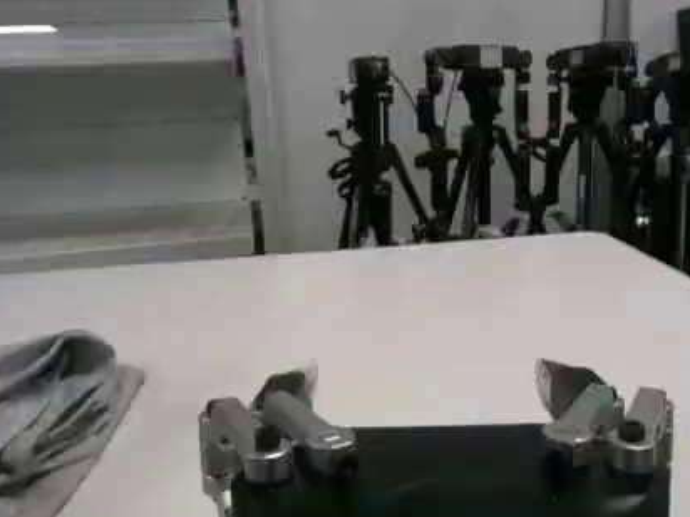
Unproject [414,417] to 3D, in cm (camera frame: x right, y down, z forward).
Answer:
(4.3, 9.8, 34.0)

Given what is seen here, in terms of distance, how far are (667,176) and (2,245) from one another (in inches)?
59.29

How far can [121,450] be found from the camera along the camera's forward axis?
1.115ft

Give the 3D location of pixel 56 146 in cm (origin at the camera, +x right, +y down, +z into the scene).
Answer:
(-67.1, -26.3, 139.4)

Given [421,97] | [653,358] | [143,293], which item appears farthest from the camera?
[421,97]

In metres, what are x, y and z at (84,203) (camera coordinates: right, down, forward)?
(-0.625, -0.134, 1.436)

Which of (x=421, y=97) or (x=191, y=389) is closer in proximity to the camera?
(x=191, y=389)

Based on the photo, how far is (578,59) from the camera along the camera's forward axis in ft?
4.015

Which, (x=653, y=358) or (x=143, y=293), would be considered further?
(x=143, y=293)

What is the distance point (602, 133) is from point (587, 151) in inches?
2.36

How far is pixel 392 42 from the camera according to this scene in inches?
62.94

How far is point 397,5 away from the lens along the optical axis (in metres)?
1.579

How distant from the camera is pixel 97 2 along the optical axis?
136.0cm

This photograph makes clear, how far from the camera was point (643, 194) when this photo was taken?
1.239m

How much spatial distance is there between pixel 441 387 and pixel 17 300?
48.6cm

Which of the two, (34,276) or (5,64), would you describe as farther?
(5,64)

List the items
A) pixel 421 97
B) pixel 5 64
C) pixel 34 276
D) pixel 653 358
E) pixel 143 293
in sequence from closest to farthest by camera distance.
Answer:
1. pixel 653 358
2. pixel 143 293
3. pixel 34 276
4. pixel 5 64
5. pixel 421 97

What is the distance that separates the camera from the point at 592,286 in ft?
1.712

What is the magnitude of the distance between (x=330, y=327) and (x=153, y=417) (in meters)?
0.166

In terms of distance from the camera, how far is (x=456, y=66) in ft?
3.894

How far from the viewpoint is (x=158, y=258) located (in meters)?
1.088

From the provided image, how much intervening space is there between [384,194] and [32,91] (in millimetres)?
866

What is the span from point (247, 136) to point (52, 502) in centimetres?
73.1
